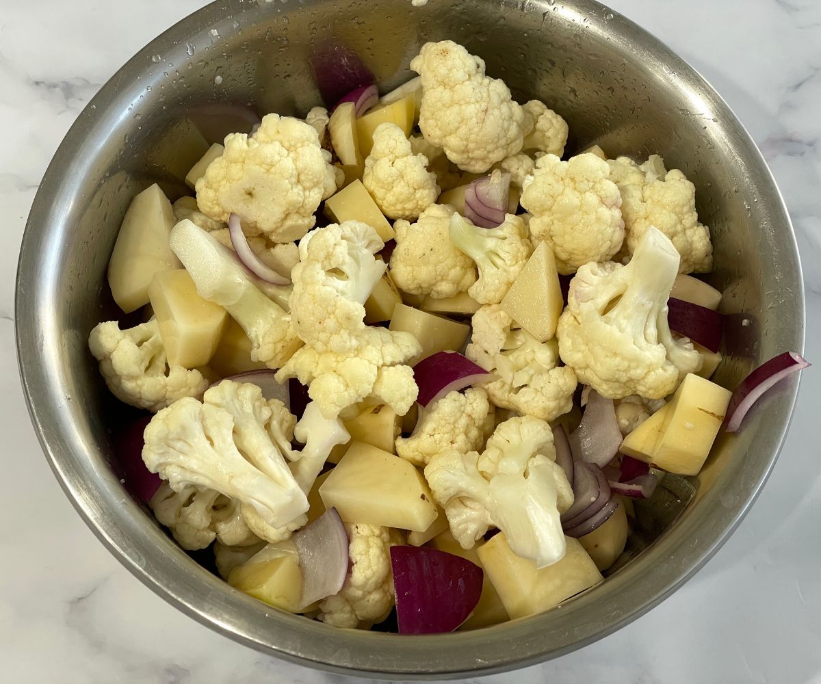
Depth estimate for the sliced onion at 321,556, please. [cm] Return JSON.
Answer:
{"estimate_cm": 40.4}
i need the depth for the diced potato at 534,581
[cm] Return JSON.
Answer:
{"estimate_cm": 39.3}
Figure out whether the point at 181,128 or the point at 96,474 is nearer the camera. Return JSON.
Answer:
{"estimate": "point at 96,474"}
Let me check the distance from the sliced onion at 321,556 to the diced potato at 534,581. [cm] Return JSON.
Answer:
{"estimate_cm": 7.6}
